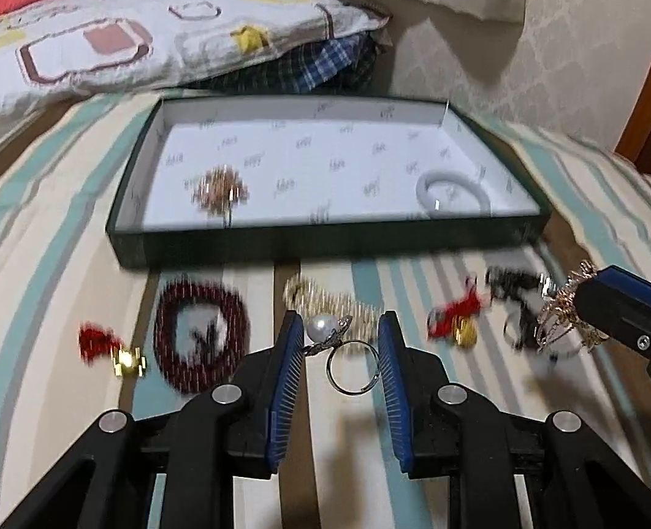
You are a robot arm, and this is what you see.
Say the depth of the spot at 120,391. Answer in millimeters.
Looks like 168 millimeters.
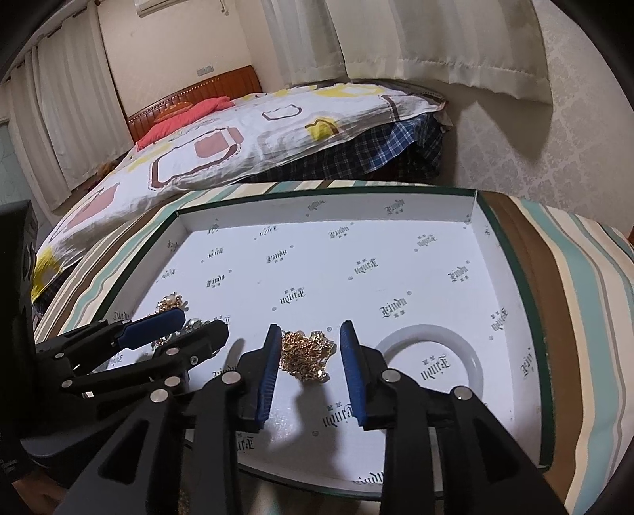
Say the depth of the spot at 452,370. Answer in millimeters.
Looks like 111 millimeters.
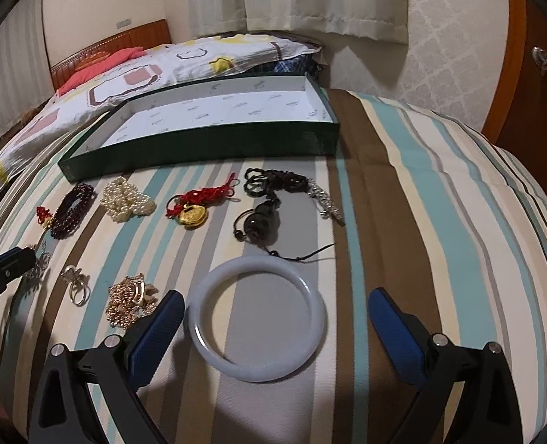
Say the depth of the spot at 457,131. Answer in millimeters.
Looks like 274 millimeters.
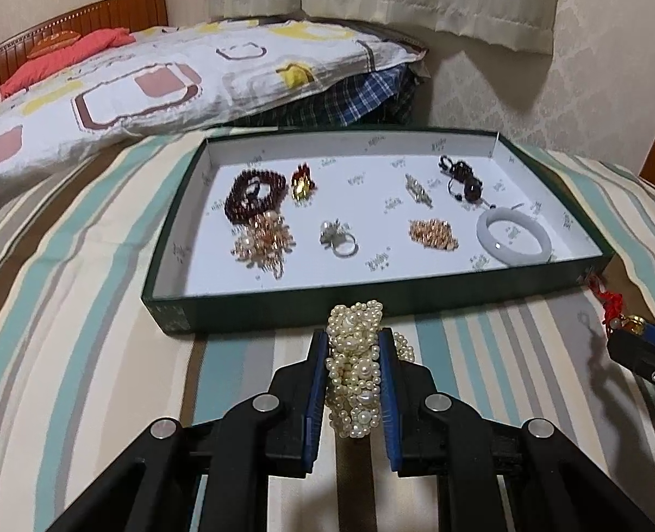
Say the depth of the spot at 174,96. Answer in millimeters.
Looks like 520 millimeters.
